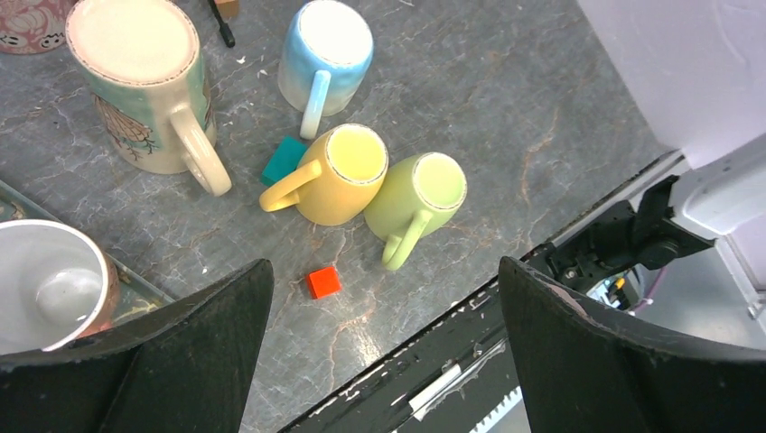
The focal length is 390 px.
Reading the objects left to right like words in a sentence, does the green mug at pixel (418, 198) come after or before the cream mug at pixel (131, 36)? after
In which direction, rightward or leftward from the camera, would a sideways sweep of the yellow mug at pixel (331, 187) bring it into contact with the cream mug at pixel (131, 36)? leftward
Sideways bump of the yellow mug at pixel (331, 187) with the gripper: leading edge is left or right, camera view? left
